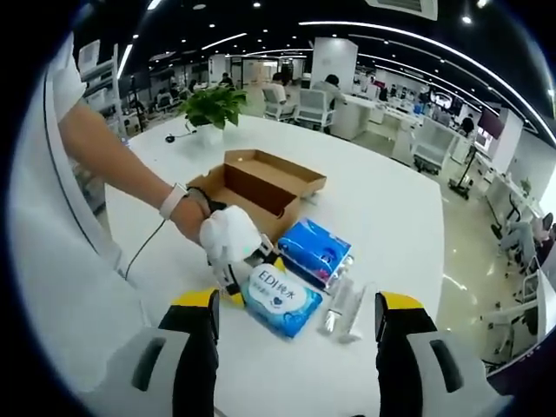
What is the true 3D distance from the white table at pixel [382, 217] to the point at [269, 128]?
896 mm.

What is the true 3D distance from the open shoe box at pixel [256, 182] to the point at [259, 122]?
880 mm.

What is the true 3D distance from the point at [183, 330] to the point at [252, 82]?
6388 mm.

What is the true 3D distance from the point at [188, 74] to the point at [305, 64]?
3757 mm.

which is deeper the open shoe box at pixel [256, 182] or the point at [183, 330]
The open shoe box at pixel [256, 182].

distance from camera to the white table at pixel [382, 217]?
535 mm.

